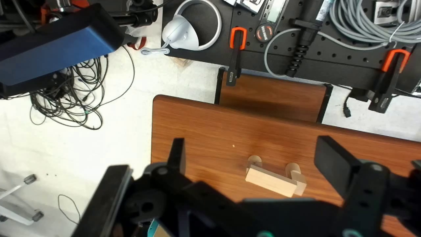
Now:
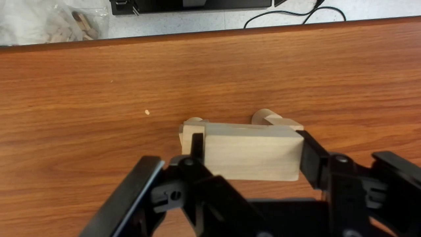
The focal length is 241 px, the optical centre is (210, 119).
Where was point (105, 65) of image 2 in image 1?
[220, 120]
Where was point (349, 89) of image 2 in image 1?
hidden
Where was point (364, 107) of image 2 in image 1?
hidden
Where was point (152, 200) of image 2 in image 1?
on the gripper
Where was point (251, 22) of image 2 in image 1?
hidden
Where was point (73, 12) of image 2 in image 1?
hidden
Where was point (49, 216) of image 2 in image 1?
hidden
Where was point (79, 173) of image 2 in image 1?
[193, 162]
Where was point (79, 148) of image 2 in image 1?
[197, 151]
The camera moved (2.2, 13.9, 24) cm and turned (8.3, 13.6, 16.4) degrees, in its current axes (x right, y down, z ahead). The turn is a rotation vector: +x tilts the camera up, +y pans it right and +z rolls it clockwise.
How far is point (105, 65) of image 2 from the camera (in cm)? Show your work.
Match in image 1: (220, 120)
Lens distortion: small
With the camera's turn undone = (220, 120) rotated by (-8.3, -13.6, -16.4) degrees = (168, 161)
Parallax in y = 161 - 65 = 96 px
Pixels from centre = 161 - 119 = 42 px
Depth = (focal length * move down - pixels from centre * move ahead) / parallax = (241 * 13.9 - 42 * 24) / 96 = (3349.9 - 1008) / 96 = 2341.9 / 96 = 24.4 cm
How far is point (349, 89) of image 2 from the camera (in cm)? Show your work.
Match in image 1: hidden, so can't triangulate
Depth ~ 27.4 cm
